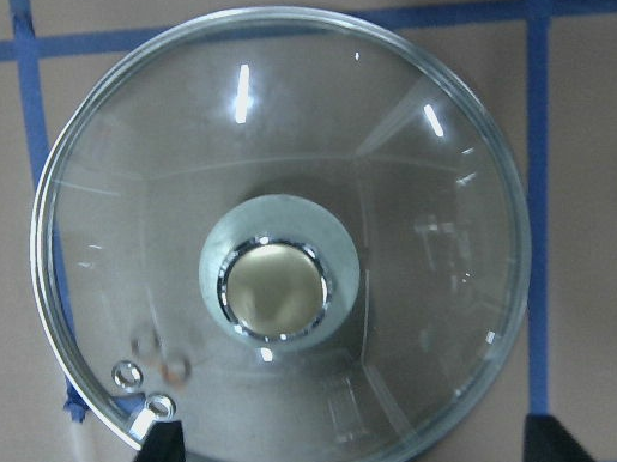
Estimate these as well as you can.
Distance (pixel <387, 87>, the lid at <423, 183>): 0.05 m.
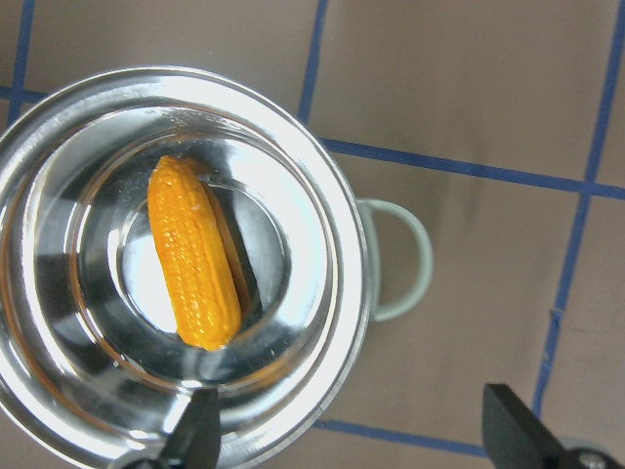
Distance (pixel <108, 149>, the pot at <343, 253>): 0.17 m.
